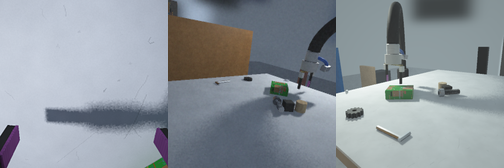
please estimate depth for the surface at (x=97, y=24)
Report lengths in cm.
About 12.1 cm.
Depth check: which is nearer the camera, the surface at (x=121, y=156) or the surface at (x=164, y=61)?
The surface at (x=164, y=61).
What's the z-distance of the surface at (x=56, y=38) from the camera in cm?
About 12.3 cm.
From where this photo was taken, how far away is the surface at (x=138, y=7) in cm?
About 11.7 cm.
